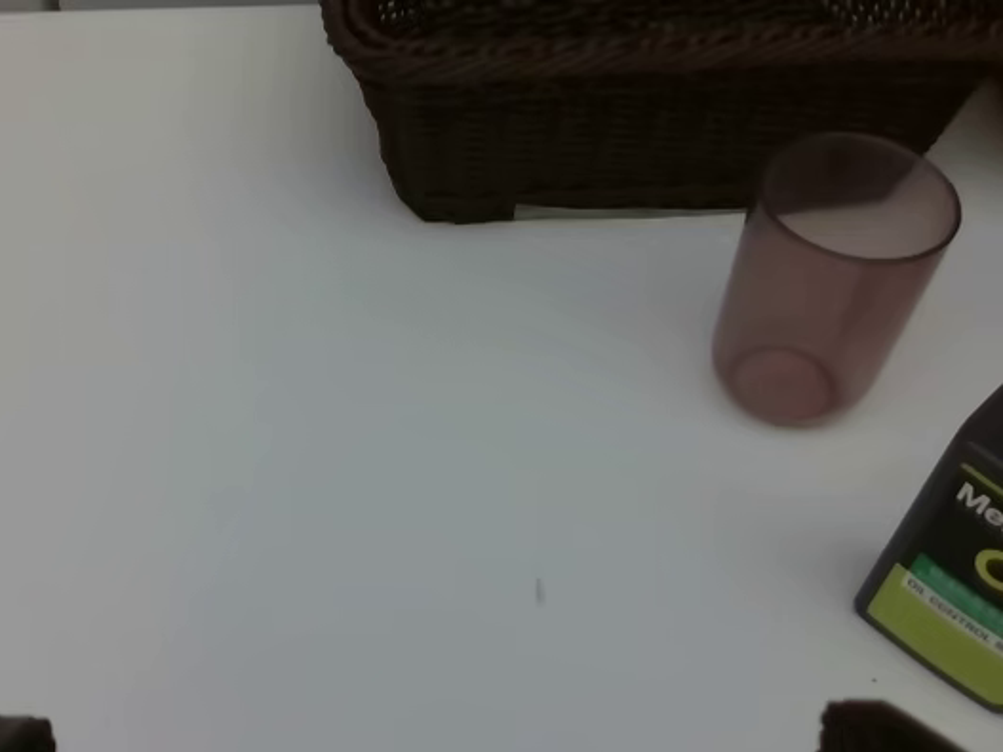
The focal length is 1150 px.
Which way, left or right, should you tell someone standing behind the camera and facing the same way to turn so the bottle at pixel (933, 589) is straight ahead? right
If the image is read out row by row starting from the top, is the mauve cup at pixel (853, 223) reached before the bottle at pixel (933, 589)? yes
The mauve cup at pixel (853, 223) never gets reached by a sideways scan starting at the image centre if the scan goes which way, right or left? left
The mauve cup at pixel (853, 223) would end up on which side, right or left, if the picture were turned through 180°? left
If the image were flipped top to bottom before planning, on which side, right or left, would the bottle at pixel (933, 589) appear? right
